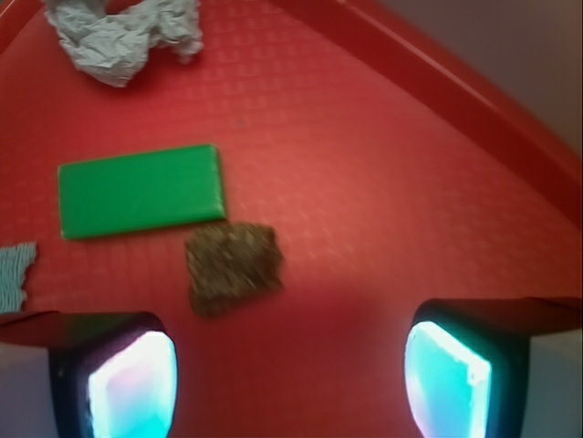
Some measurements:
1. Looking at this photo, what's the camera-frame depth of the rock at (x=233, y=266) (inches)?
4.0 inches
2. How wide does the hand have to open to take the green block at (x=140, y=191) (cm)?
3.0 centimeters
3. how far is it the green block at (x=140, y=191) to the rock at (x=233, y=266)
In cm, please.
4.8 centimeters
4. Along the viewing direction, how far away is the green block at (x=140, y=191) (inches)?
4.5 inches
